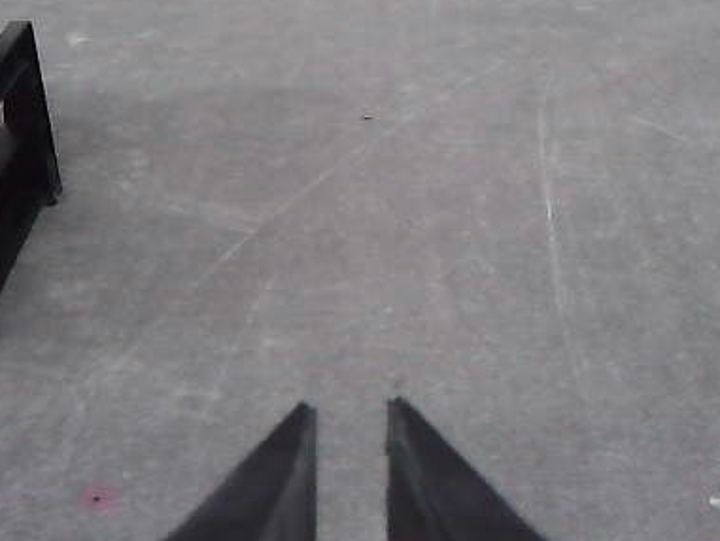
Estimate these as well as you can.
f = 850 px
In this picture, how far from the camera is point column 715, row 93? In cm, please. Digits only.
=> 50.0
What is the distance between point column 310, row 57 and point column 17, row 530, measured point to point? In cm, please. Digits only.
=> 34.7
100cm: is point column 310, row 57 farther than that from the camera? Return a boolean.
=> false
